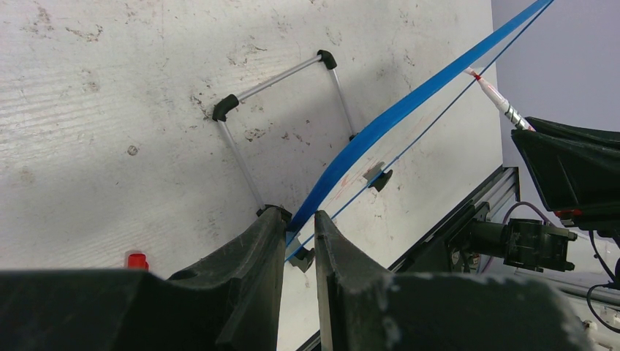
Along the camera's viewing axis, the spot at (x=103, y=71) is 8 inches out.
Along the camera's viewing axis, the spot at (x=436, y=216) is 21 inches out.
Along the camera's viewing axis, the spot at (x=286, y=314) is 12 inches out.
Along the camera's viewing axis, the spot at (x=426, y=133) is 19 inches out.
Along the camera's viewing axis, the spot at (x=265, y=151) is 11 inches out.
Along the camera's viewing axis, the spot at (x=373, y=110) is 16 inches out.
